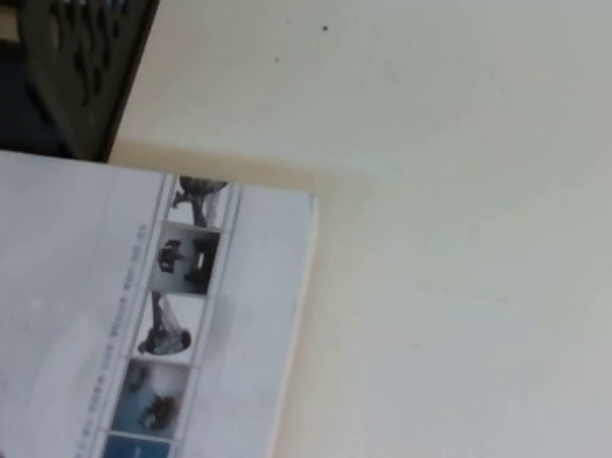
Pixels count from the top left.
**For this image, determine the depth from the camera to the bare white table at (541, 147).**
Approx. 41.4 cm.

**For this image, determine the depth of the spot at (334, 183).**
Approx. 41.1 cm.

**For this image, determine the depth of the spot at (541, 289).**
Approx. 38.6 cm.

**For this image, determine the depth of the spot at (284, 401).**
Approx. 37.2 cm.

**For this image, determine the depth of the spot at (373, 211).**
Approx. 40.5 cm.

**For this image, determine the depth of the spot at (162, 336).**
Approx. 35.5 cm.

